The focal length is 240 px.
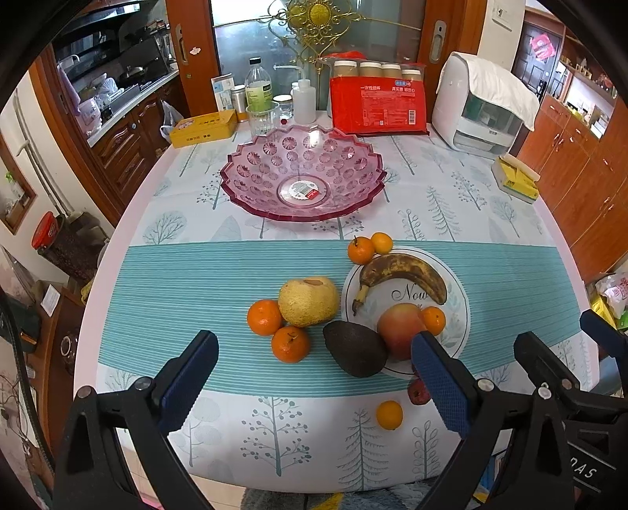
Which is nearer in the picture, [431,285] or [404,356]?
[404,356]

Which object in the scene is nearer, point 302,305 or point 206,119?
point 302,305

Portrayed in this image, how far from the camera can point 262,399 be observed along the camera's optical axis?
25.7cm

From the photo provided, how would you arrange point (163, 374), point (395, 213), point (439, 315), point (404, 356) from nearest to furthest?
point (163, 374)
point (404, 356)
point (439, 315)
point (395, 213)

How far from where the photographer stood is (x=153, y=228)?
15.51 inches

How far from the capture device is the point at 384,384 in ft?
0.873

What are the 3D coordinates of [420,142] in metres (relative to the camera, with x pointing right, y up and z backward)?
(0.296, 0.337, -0.552)

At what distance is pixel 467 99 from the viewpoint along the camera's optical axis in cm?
40.0

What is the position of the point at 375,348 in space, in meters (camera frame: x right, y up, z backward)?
(0.068, -0.089, -0.244)

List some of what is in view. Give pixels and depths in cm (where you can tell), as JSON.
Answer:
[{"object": "yellow tin", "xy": [204, 128], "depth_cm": 51.8}, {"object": "dark avocado", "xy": [355, 353], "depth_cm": 24.2}, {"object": "pink glass bowl", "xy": [302, 173]}, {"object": "spotted banana", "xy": [400, 271], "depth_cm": 32.4}, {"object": "white appliance", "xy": [477, 106], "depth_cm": 40.8}, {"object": "yellow pear", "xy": [310, 300], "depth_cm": 25.6}]

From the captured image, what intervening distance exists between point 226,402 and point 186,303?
15.5cm

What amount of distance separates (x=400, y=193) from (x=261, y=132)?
0.369m

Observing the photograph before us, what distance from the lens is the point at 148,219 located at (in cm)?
40.8

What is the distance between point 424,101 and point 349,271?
1.788 ft

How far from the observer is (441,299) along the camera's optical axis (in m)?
0.307

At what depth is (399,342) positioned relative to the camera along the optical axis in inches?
9.55

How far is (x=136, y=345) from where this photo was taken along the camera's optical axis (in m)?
0.280

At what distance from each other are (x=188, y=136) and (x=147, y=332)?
52.0 cm
